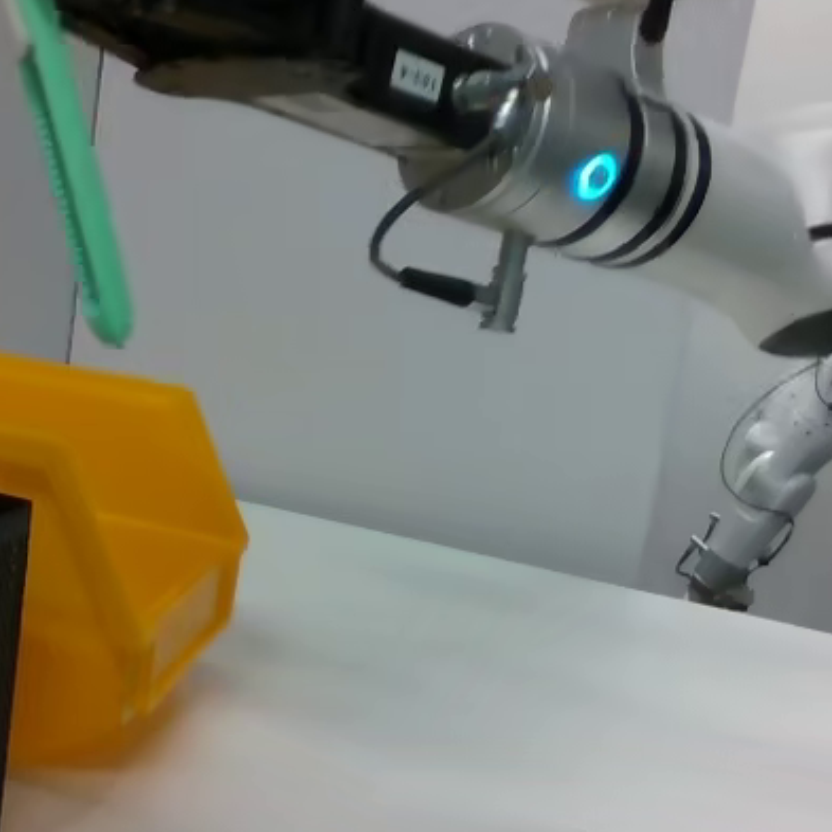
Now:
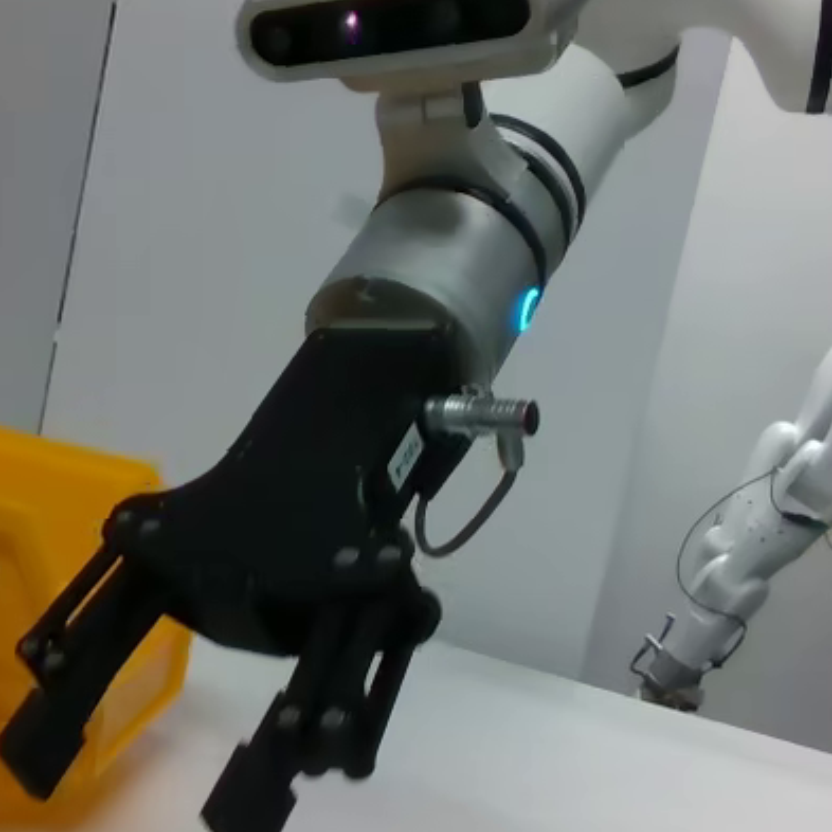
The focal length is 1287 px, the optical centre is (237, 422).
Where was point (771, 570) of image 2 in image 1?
[818, 464]
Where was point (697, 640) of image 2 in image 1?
[743, 538]
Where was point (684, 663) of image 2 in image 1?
[731, 562]
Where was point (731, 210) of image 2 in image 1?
[764, 96]
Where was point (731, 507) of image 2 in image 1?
[774, 402]
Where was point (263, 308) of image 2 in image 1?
[291, 221]
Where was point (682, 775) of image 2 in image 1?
[750, 680]
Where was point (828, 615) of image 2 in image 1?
out of view
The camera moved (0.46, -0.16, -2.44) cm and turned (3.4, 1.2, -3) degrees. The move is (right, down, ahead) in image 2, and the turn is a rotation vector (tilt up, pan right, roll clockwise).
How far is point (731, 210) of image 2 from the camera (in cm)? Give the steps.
Same point in image 1: (764, 96)
Lens distortion: small
Without the rotation = (764, 96) rotated by (-3.4, -1.2, 3) degrees = (740, 205)
Parallax in x = 740 − 731 = 9 px, too small to triangulate
Estimated depth ≈ 253.7 cm
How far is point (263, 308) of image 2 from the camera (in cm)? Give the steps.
Same point in image 1: (291, 221)
Lens distortion: small
Without the rotation = (291, 221) rotated by (-3.4, -1.2, 3) degrees = (272, 301)
Parallax in x = 272 − 263 = 9 px, too small to triangulate
Estimated depth ≈ 88.5 cm
